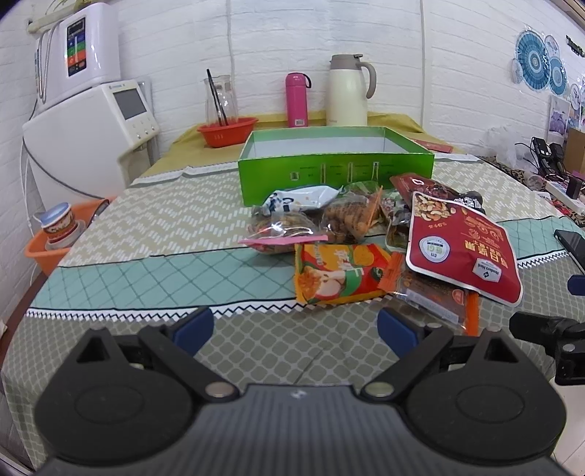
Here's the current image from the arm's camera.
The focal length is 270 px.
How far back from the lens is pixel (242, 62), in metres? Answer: The camera sees pixel (242, 62) at a depth of 0.711 m.
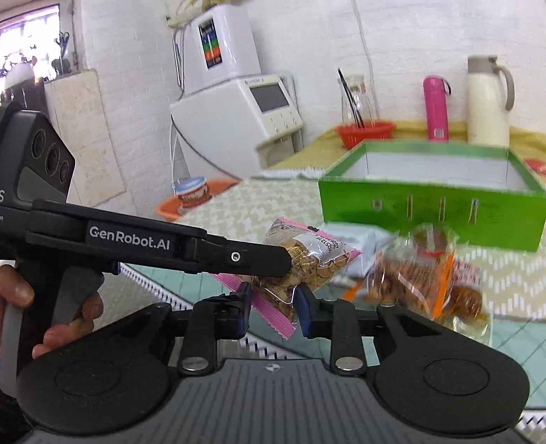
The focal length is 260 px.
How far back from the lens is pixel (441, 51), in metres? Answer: The camera sees pixel (441, 51) at a depth of 0.513 m.
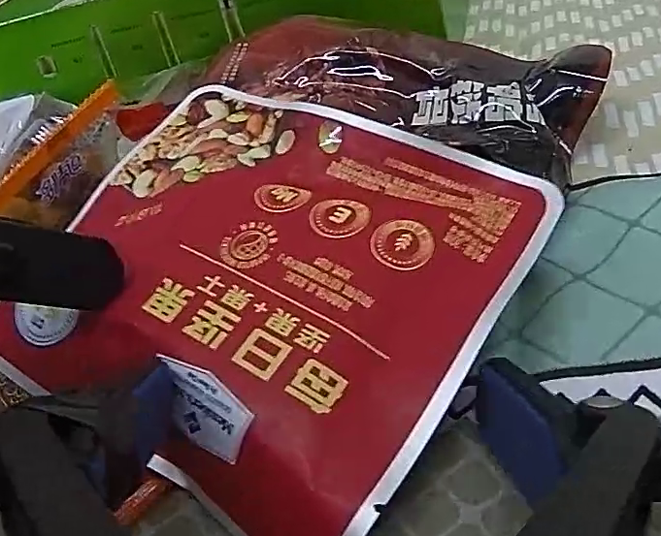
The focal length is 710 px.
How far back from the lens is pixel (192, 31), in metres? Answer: The camera sees pixel (192, 31) at a depth of 0.315 m.
